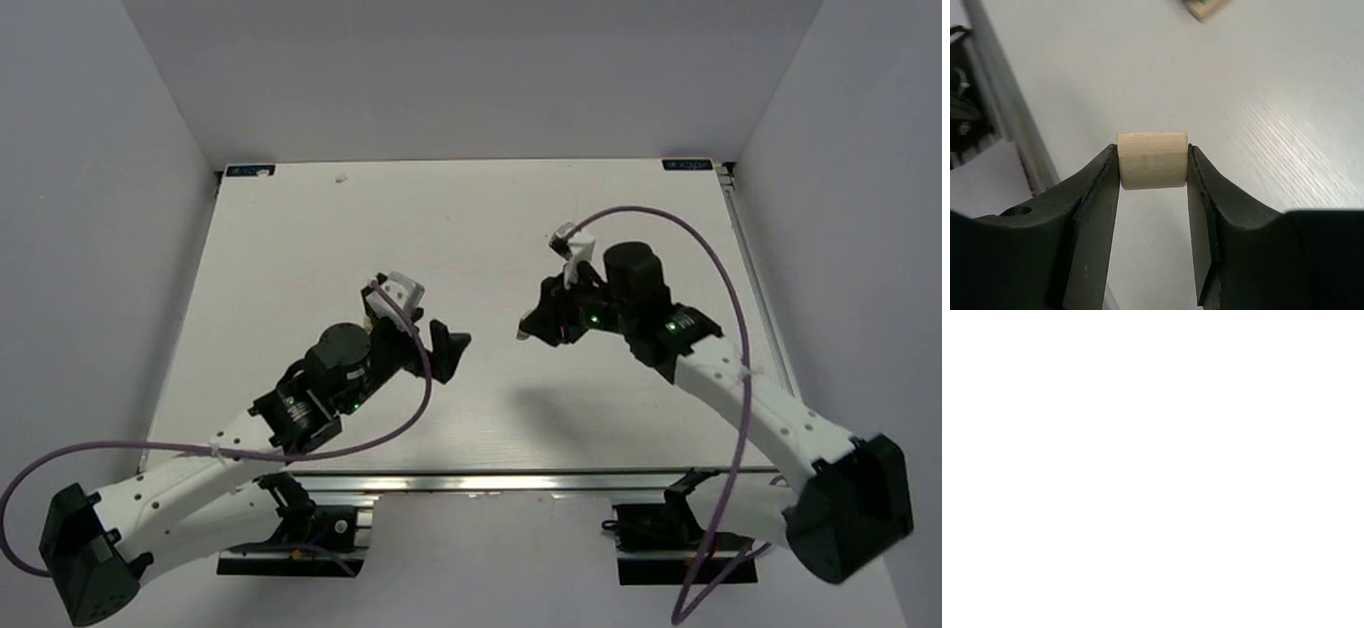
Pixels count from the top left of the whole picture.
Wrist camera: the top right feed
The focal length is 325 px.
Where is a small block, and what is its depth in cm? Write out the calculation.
Location: (1152, 158)
Opposite edges: (1151, 133), (1154, 188)
Size in the image = sqrt((1154 - 1151)^2 + (188 - 133)^2) = 55 px
Physical size ≈ 2.5 cm
Depth = focal length * physical size / size in the image = 325 * 2.5 / 55 = 14.8 cm
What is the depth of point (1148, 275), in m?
0.334
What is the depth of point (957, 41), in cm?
54.5
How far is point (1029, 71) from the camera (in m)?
0.479
